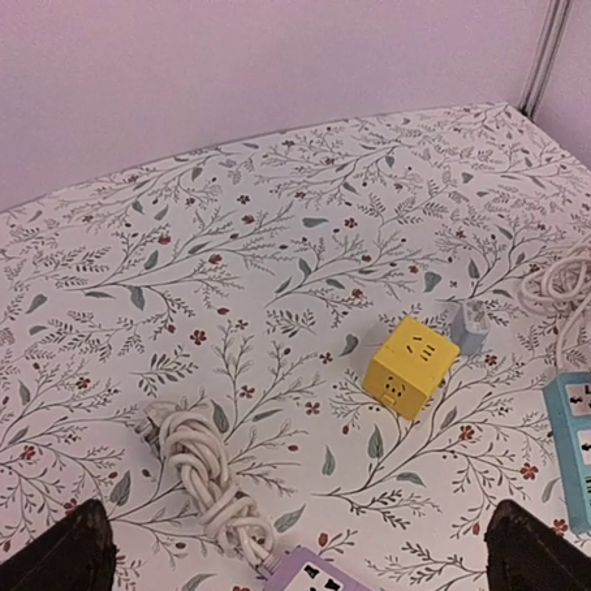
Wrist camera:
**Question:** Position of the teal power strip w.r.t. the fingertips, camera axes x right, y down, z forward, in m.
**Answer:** (0.265, 0.099, 0.232)

